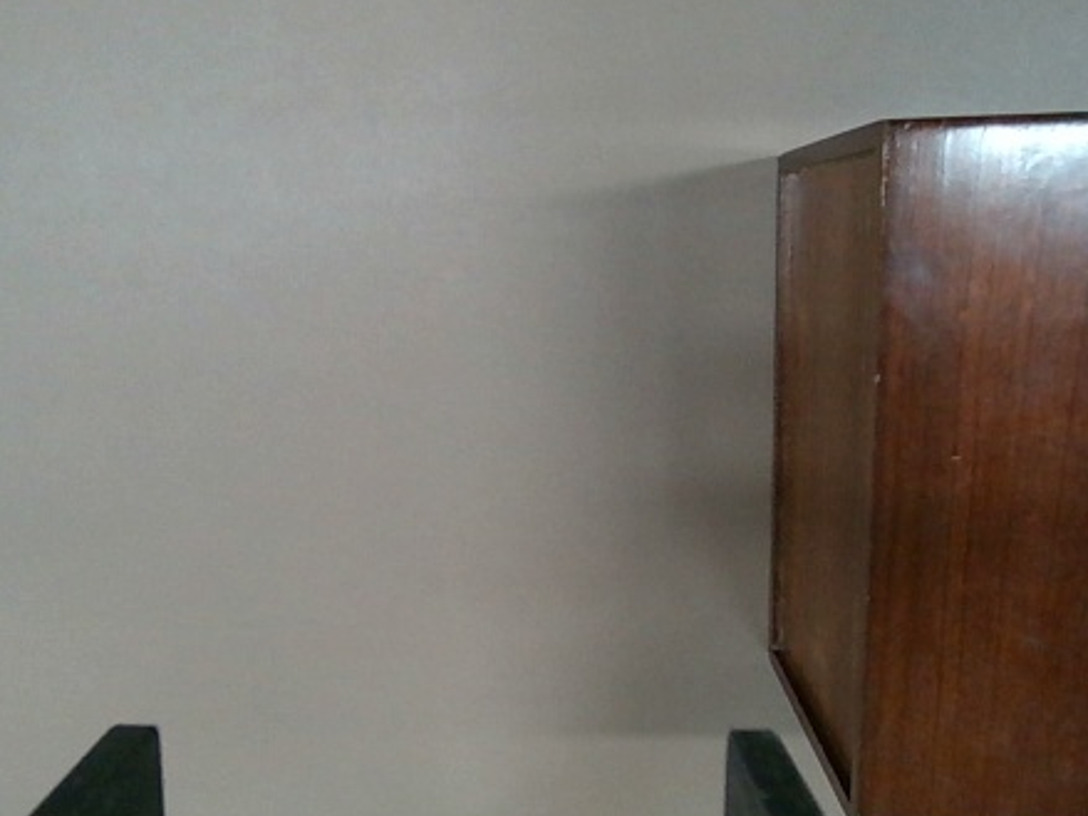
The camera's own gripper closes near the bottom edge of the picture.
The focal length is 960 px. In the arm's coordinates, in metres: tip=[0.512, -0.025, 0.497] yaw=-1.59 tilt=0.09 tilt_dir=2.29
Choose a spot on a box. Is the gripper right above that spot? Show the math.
Box: at (1066, 484)
Spot straight below the gripper: (538, 398)
Offset right in the picture ≈ 0.249 m
Offset up in the picture ≈ -0.016 m
Picture right, in the arm's axes = (cos(yaw), sin(yaw)) = (cos(-1.59), sin(-1.59)) = (-0.019, -1.000)
Picture up, in the arm's axes = (-sin(yaw), cos(yaw)) = (1.000, -0.019)
Move = offset right * picture right + offset up * picture up = 0.249 * (-0.019, -1.000) + (-0.016) * (1.000, -0.019) = (-0.021, -0.249) m
Target = tip + move = (0.512, -0.025) + (-0.021, -0.249) = (0.491, -0.274) m
Distance to move = sqrt((-0.021)^2 + (-0.249)^2) = 0.250 m
Lined up (within 0.02 m)? 0.250 >= 0.02, so no
